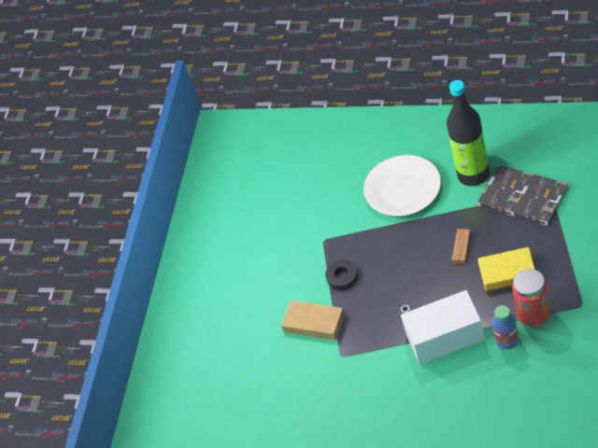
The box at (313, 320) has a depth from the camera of 3.28 m.
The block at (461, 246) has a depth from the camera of 3.33 m.
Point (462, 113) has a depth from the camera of 3.28 m.
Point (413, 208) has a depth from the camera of 3.43 m.
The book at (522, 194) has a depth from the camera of 3.39 m.
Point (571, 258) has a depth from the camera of 3.27 m.
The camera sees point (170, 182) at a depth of 3.57 m.
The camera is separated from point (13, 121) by 4.88 m.
